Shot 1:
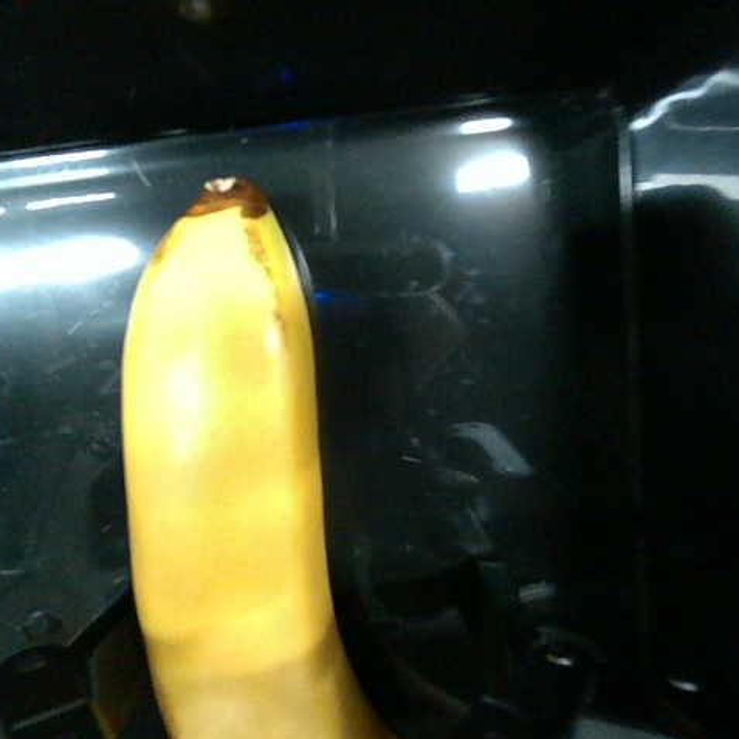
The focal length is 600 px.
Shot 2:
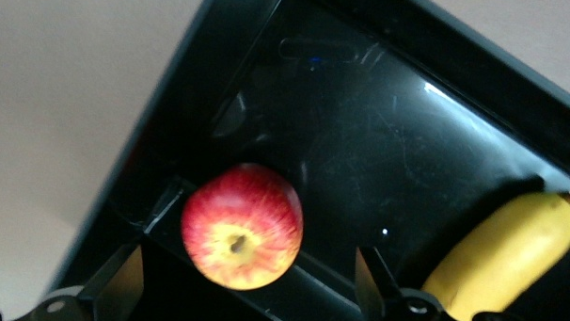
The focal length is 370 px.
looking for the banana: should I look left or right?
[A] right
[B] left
A
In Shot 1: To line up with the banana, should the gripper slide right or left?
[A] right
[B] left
B
